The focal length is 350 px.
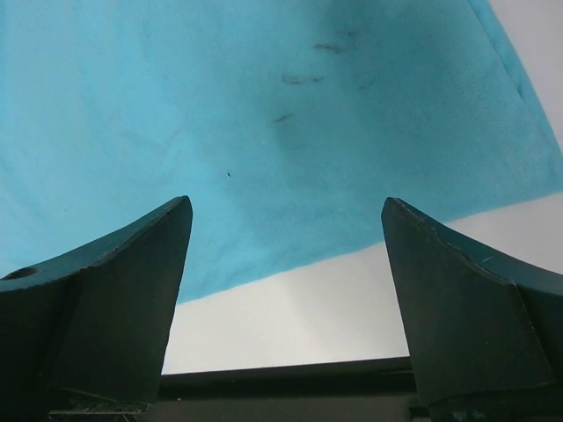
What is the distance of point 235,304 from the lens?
0.957 ft

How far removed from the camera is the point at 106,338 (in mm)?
81

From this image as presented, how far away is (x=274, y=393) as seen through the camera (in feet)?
0.99

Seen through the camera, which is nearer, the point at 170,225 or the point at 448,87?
the point at 170,225

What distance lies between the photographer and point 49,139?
0.33m

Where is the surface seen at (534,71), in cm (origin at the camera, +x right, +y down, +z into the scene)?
(12.0, -6.2, 16.8)

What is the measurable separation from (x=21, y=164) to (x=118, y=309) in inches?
14.68

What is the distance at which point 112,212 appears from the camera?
0.32 meters

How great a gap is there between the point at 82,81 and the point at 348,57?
0.23 m

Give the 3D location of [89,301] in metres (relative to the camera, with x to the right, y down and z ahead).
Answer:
(-0.043, 0.022, 0.074)

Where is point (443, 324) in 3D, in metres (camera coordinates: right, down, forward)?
(0.044, 0.035, 0.094)

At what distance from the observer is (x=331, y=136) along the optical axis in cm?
21.6

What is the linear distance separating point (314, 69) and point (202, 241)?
0.530 ft

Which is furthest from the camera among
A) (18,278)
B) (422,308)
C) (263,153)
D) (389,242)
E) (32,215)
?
(32,215)

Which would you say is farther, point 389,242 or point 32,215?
point 32,215

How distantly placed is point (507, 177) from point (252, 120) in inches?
6.18

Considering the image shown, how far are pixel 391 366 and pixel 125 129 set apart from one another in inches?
11.11

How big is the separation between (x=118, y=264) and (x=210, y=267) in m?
0.21

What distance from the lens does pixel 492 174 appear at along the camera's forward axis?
18.6 cm

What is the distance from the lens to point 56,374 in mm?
65

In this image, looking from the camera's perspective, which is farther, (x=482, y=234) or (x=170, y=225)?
(x=482, y=234)

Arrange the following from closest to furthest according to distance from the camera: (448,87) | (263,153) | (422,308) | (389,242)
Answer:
(422,308) → (389,242) → (448,87) → (263,153)

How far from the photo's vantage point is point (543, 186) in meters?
0.18
